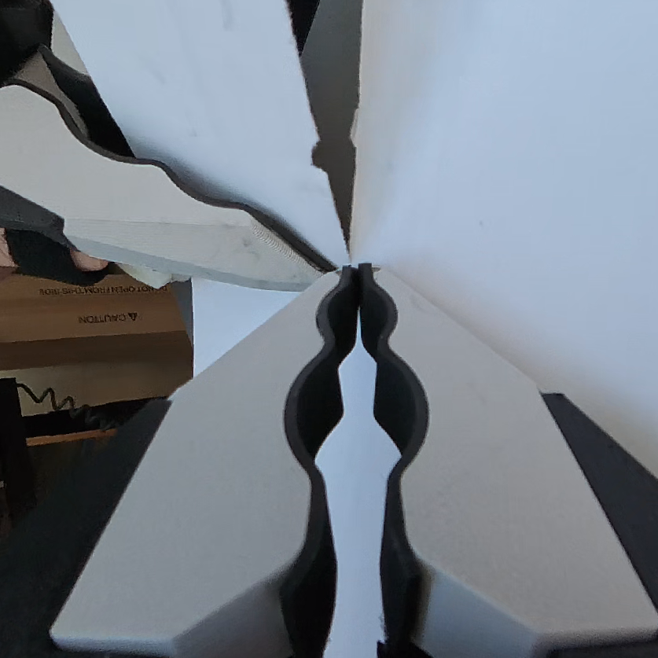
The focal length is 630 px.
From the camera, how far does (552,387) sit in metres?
0.114

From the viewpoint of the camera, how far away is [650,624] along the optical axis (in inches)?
2.49

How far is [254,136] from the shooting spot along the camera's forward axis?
0.136 meters

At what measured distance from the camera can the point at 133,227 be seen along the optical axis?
15.2 cm

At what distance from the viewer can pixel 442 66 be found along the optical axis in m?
0.127

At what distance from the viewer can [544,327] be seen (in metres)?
0.114

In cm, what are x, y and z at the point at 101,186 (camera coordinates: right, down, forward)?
(-5.3, -3.4, 15.4)

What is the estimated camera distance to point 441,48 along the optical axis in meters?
0.126

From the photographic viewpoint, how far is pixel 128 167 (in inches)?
6.11

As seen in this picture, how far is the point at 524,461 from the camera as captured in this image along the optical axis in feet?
0.275
